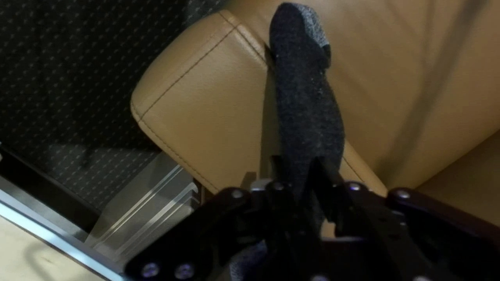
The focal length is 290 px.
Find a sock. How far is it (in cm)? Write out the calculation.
Pixel: (307, 105)
Endpoints: (278, 120), (340, 113)
Span in the image = sqrt((340 - 278)^2 + (120 - 113)^2) = 62 px
Physical span: about 4.1 cm
Distance from the camera = focal length * physical span / span in the image = 290 * 4.1 / 62 = 19.2 cm
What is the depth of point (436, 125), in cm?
47.0
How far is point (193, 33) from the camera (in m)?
0.213
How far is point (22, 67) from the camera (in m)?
0.845
